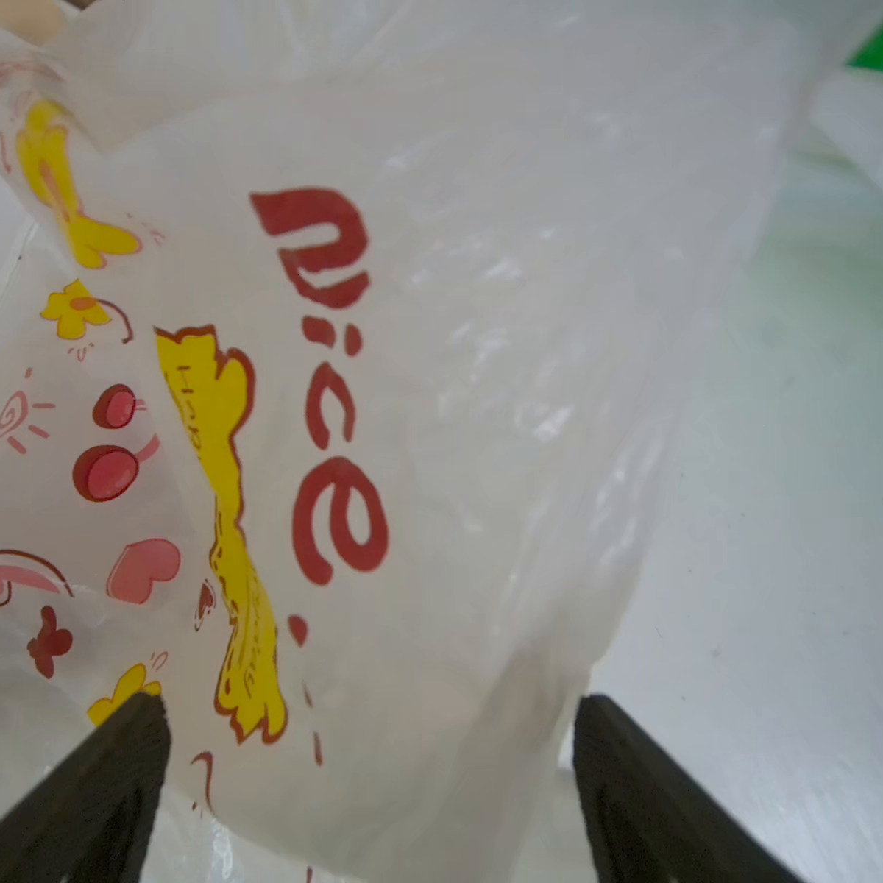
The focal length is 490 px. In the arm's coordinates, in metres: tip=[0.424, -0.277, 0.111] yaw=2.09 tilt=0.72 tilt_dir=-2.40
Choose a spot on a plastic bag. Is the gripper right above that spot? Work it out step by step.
Plastic bag: pixel (87, 535)
Where the gripper would land: (419, 644)
Error right in the picture ≈ -0.146 m
Error up in the picture ≈ 0.039 m
Picture right, in the arm's axes = (cos(yaw), sin(yaw)) = (cos(2.09), sin(2.09)) = (-0.496, 0.868)
Picture up, in the arm's axes = (-sin(yaw), cos(yaw)) = (-0.868, -0.496)
Move = error right × picture right + error up × picture up = -0.146 × (-0.496, 0.868) + 0.039 × (-0.868, -0.496) = (0.039, -0.146) m
Goal = tip + move = (0.424, -0.277) + (0.039, -0.146) = (0.463, -0.423) m
Distance to move = √(0.039² + (-0.146)²) = 0.151 m
Lined up (within 0.02 m)? 0.151 ≥ 0.02, so no
